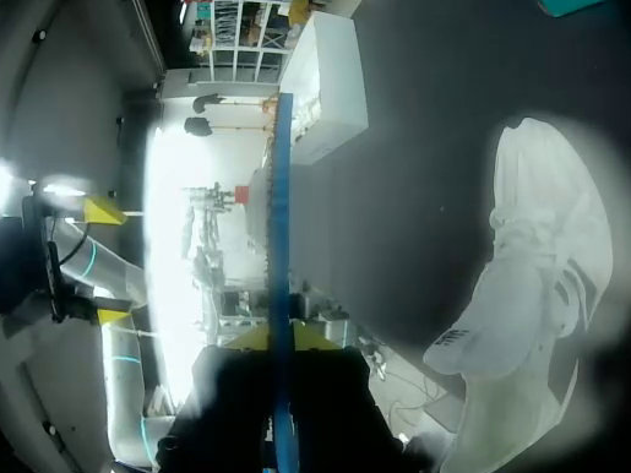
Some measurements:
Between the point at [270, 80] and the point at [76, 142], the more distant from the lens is the point at [270, 80].
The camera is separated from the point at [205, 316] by 1.74 m.
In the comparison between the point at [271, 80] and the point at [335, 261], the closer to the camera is the point at [335, 261].
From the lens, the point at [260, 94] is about 4.55 m away.
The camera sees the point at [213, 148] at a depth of 4.34 m.
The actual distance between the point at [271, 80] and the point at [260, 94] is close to 0.39 m.
